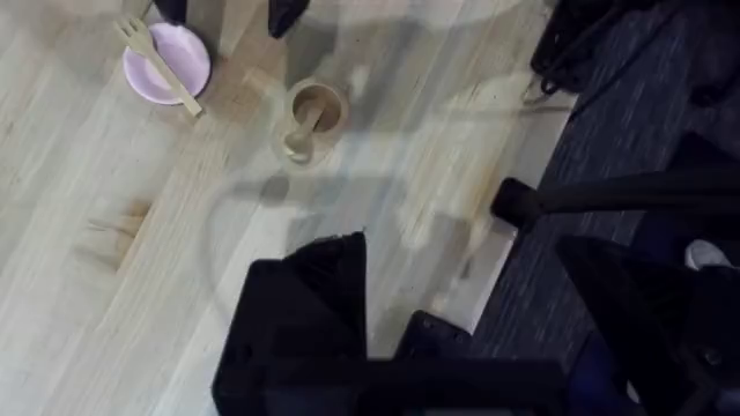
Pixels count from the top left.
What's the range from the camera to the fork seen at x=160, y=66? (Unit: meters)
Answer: Around 0.405 m
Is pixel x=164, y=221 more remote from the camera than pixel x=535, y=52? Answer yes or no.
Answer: No
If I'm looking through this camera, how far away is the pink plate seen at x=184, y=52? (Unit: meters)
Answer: Around 0.416 m
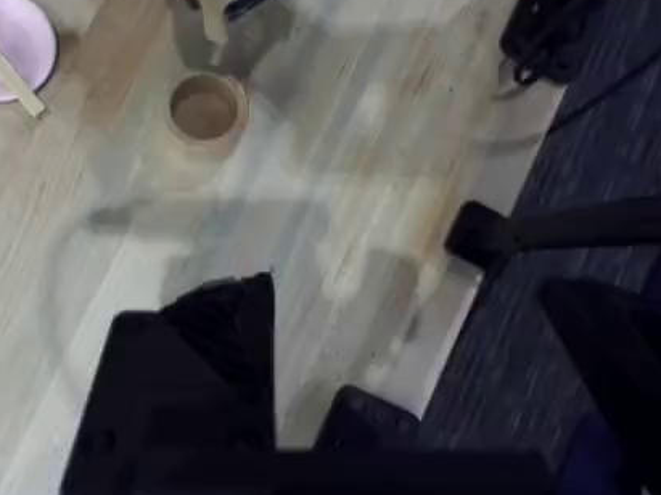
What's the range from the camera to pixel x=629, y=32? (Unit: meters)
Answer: Around 1.380 m
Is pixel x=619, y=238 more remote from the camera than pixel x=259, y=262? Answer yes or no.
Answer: No
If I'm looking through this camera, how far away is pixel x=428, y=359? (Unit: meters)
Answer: Around 0.473 m
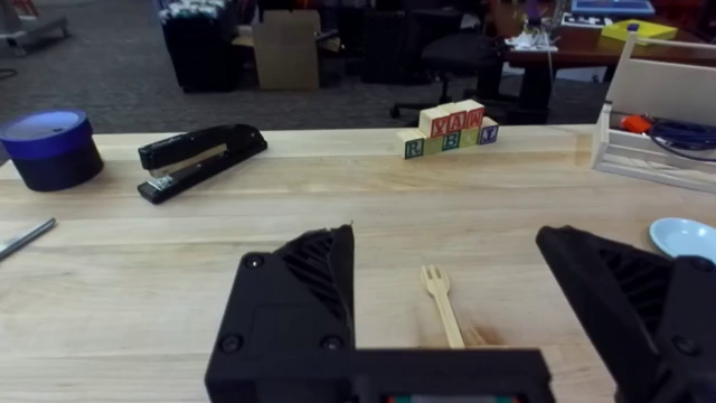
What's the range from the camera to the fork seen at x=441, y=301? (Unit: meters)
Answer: Around 0.368 m
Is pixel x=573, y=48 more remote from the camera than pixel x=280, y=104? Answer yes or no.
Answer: No
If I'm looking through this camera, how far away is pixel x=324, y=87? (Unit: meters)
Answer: Around 3.189 m
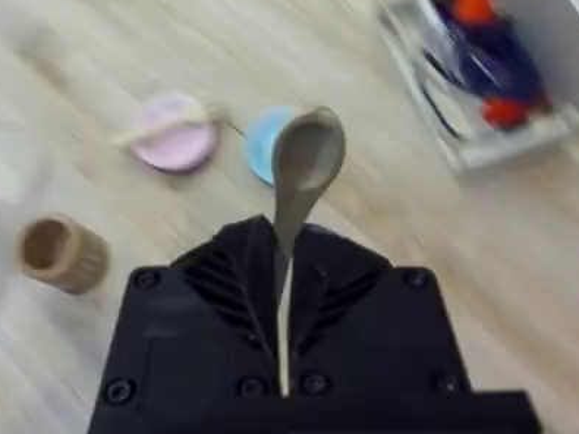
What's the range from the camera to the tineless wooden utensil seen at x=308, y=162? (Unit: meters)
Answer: Around 0.188 m
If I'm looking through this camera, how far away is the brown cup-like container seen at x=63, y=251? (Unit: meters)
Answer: Around 0.491 m
